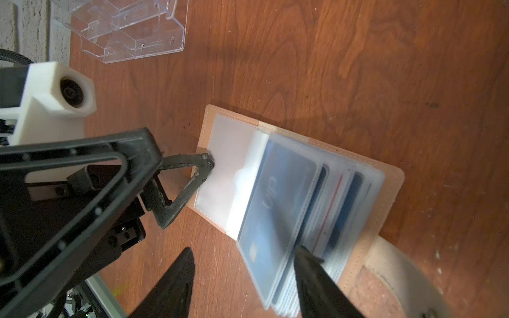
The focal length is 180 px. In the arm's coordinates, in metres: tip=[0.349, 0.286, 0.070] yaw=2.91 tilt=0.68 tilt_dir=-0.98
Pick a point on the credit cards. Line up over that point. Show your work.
Credit cards: at (280, 197)
Going straight down, the gripper lands at: (267, 237)
Gap right in the picture ~ 0.007 m
Gap up in the picture ~ 0.024 m
Picture right, in the arm's axes = (cos(yaw), sin(yaw)) = (cos(2.91), sin(2.91)) = (-0.973, 0.230)
Picture up, in the arm's axes = (-sin(yaw), cos(yaw)) = (-0.230, -0.973)
Move = gap right * picture right + gap up * picture up = 0.007 * (-0.973, 0.230) + 0.024 * (-0.230, -0.973) = (-0.012, -0.022) m
New position = tip + move = (0.349, 0.286) + (-0.012, -0.022) = (0.337, 0.264) m
Distance to move = sqrt((-0.012)**2 + (-0.022)**2) = 0.025 m
Lined up already (within 0.02 m)? 0.025 >= 0.02, so no
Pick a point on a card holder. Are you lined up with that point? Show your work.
Card holder: at (231, 154)
Going straight down, the gripper lands at: (267, 237)
Gap right in the picture ~ -0.050 m
Gap up in the picture ~ 0.050 m
Picture right, in the arm's axes = (cos(yaw), sin(yaw)) = (cos(2.91), sin(2.91)) = (-0.973, 0.230)
Picture up, in the arm's axes = (-sin(yaw), cos(yaw)) = (-0.230, -0.973)
Move = gap right * picture right + gap up * picture up = -0.050 * (-0.973, 0.230) + 0.050 * (-0.230, -0.973) = (0.037, -0.060) m
New position = tip + move = (0.349, 0.286) + (0.037, -0.060) = (0.386, 0.226) m
Distance to move = sqrt(0.037**2 + (-0.060)**2) = 0.070 m
Lined up (within 0.02 m)? 0.070 >= 0.02, so no
